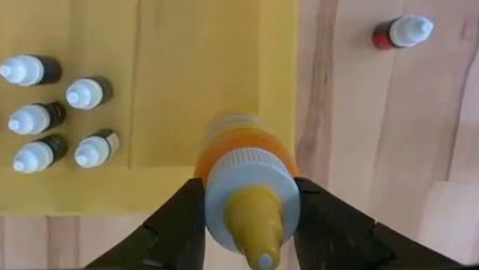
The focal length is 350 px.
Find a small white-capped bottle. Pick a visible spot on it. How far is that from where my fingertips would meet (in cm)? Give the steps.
Where the fingertips would meet: pixel (256, 199), depth ≈ 10.9 cm
Small white-capped bottle: pixel (96, 149), depth ≈ 20.8 cm
Forward = object depth - fingertip depth = 20.8 - 10.9 = 9.9 cm
Right of the fingertips ≈ -8.4 cm
Down from the fingertips ≈ -1.3 cm
Distance = √(forward² + right² + down²) = √(9.9² + (-8.4)² + (-1.3)²) = 13.0 cm
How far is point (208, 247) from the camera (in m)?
0.26
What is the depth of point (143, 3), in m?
0.23
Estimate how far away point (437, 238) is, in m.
0.27
